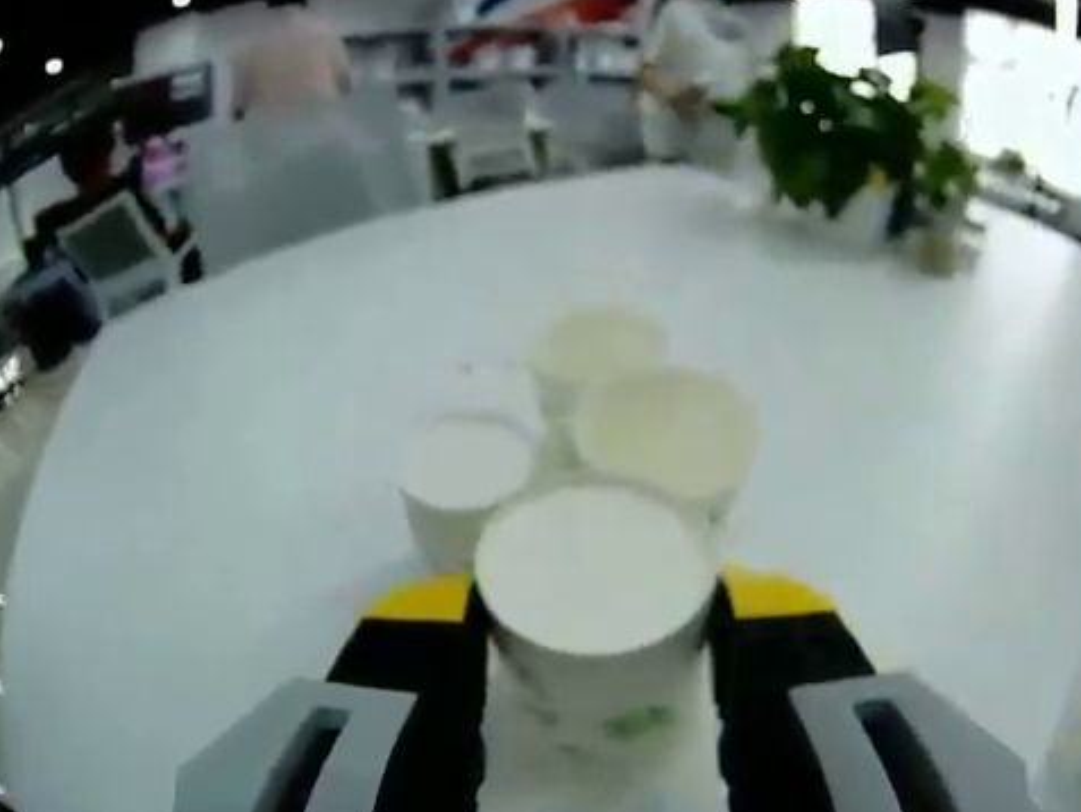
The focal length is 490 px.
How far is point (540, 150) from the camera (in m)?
2.696
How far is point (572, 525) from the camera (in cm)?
10.5
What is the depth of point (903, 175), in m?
0.533
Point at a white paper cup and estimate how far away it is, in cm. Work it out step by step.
Location: (667, 429)
Edge pixels: (586, 394), (748, 466)
Size in pixels = sqrt((748 - 586)^2 + (466 - 394)^2) = 177 px
True size ≈ 7.2 cm
Distance = focal length * true size / size in pixels = 490 * 7.2 / 177 = 19.9 cm
